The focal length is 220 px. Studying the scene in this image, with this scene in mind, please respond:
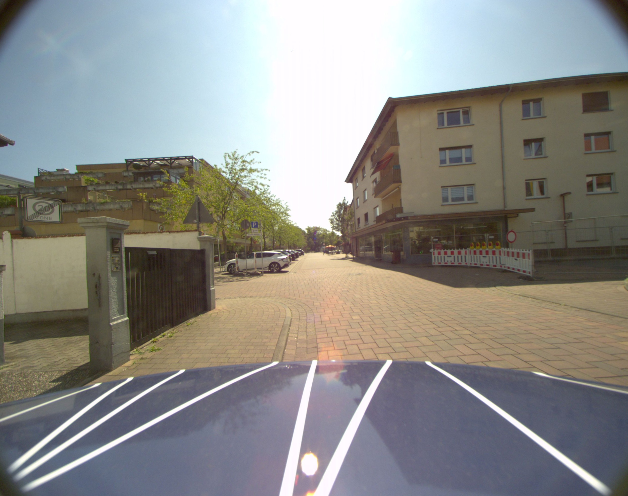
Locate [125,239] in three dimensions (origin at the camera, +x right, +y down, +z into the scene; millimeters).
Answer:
(-14607, -858, 17008)

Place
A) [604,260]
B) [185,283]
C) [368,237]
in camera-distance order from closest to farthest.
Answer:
[185,283], [604,260], [368,237]

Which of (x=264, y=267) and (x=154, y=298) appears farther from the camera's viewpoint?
(x=264, y=267)

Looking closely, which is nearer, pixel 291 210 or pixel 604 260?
pixel 604 260

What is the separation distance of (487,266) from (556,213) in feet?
32.3

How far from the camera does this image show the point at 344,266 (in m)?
18.4

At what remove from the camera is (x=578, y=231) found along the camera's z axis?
15335mm

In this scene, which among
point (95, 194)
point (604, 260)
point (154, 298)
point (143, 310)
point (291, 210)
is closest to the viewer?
point (143, 310)

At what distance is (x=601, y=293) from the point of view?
583 cm

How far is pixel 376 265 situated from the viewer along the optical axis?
17.4 m

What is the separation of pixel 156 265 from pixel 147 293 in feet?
1.64

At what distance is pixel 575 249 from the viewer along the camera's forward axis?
15307mm

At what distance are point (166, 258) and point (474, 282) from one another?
33.0 ft

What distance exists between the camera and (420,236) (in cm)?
2375

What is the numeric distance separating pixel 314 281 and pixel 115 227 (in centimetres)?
1685

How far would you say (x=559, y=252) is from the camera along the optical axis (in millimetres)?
15404

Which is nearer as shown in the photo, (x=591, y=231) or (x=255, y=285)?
(x=255, y=285)

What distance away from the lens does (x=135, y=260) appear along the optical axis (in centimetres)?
339

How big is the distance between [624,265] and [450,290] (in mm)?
11113

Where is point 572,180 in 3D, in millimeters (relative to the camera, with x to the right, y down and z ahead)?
(17779, -4859, 15238)

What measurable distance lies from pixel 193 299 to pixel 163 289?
3.27 ft

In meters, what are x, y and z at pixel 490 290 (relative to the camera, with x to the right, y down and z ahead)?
(5.71, 1.32, 7.17)

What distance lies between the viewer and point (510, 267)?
962 cm
